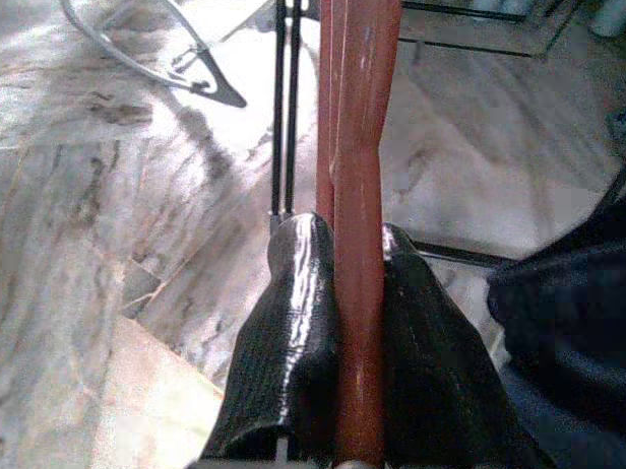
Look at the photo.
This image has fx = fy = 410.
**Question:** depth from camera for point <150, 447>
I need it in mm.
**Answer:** 689 mm

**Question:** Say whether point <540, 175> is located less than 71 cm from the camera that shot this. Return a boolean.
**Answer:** false

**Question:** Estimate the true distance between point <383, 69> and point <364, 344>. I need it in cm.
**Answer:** 4.3 cm

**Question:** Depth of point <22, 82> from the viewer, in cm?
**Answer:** 104.9 cm

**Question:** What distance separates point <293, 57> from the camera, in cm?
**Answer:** 61.6 cm

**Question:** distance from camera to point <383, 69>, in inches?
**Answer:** 2.6 in

